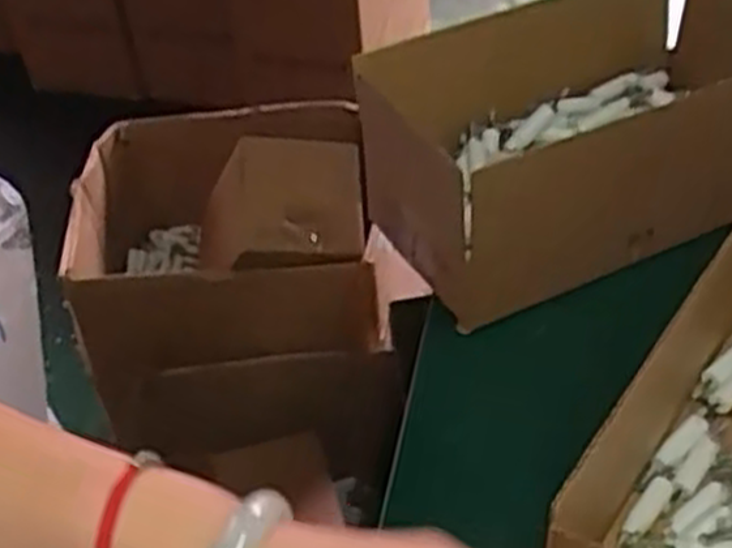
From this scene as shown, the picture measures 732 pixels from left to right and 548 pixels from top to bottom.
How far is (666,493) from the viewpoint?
0.562m

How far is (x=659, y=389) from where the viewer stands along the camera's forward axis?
54.7 centimetres

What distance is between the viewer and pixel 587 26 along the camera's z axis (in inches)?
30.01

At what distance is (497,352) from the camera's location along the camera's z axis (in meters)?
0.703

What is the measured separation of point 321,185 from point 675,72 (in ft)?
1.539

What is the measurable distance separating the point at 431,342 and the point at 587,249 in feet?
0.408

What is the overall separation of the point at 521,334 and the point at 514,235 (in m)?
0.067

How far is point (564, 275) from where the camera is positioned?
2.326 ft

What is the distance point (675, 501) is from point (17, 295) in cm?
94.2

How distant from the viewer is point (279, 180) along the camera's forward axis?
1179 mm

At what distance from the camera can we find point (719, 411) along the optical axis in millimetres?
601

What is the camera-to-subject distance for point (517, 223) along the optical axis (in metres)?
0.671

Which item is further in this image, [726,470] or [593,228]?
[593,228]

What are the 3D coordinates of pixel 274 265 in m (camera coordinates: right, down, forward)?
(-0.106, -0.010, 1.193)

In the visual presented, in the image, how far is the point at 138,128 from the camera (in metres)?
1.470

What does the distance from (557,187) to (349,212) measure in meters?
0.537

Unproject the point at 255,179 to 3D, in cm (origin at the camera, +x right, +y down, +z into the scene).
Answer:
(-12.6, -10.8, 117.9)

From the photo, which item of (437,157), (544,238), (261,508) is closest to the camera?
(261,508)

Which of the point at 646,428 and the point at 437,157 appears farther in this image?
the point at 437,157

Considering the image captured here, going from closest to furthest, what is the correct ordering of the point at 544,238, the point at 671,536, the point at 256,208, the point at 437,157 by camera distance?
the point at 671,536 < the point at 437,157 < the point at 544,238 < the point at 256,208

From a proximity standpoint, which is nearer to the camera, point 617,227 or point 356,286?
point 617,227

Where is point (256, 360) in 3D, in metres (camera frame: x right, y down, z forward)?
(-0.136, 0.108, 1.278)

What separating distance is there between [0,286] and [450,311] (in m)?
0.760
